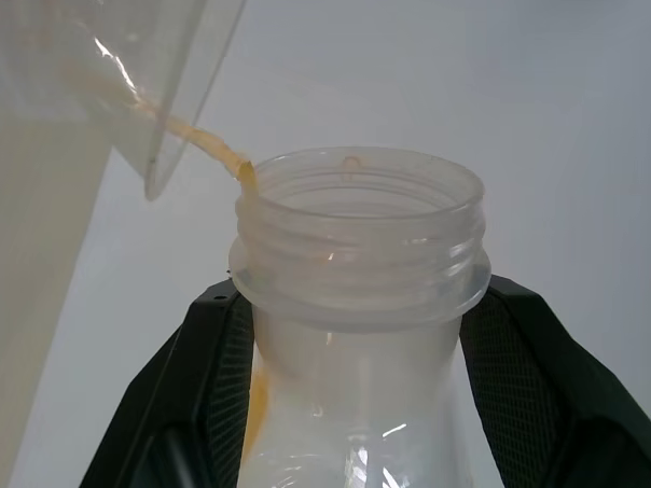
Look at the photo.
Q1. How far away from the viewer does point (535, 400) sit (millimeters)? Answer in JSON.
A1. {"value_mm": 65}

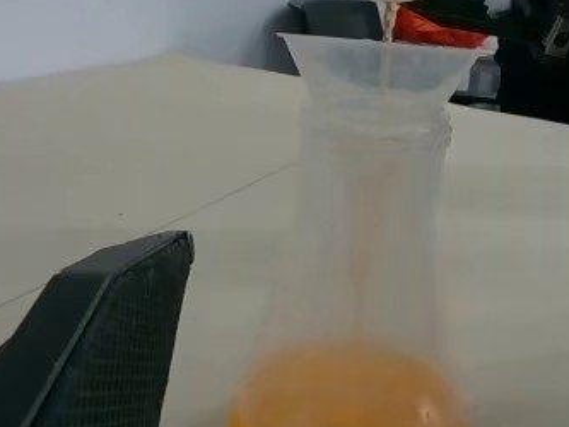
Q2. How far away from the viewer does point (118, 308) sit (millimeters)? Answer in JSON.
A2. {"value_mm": 76}

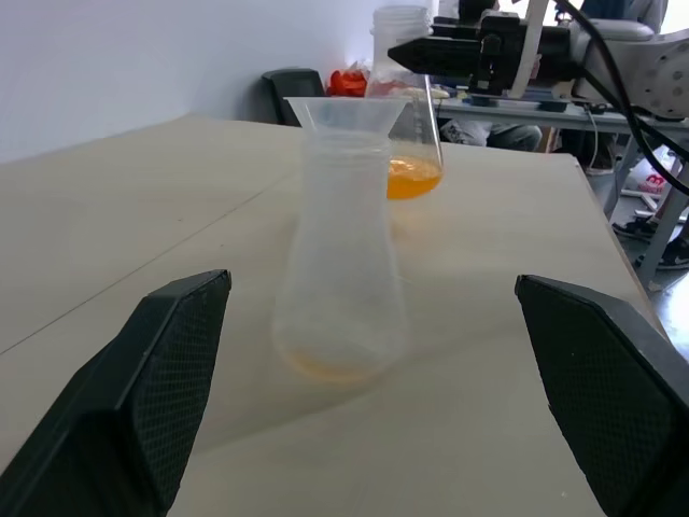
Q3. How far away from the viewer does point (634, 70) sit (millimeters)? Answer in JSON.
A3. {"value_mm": 288}

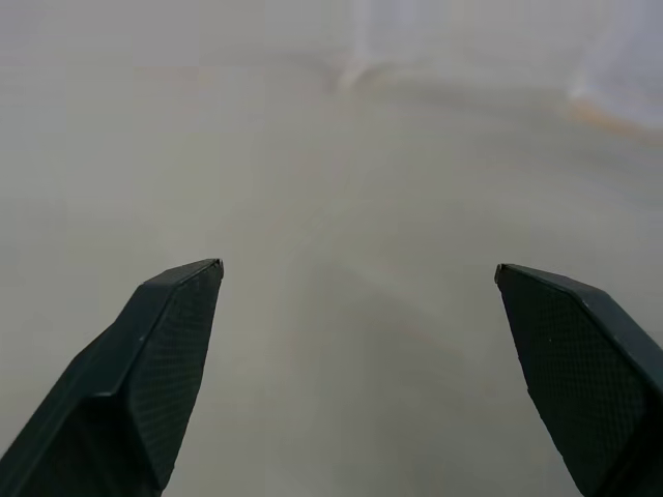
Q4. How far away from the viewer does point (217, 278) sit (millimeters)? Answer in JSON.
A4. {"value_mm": 98}

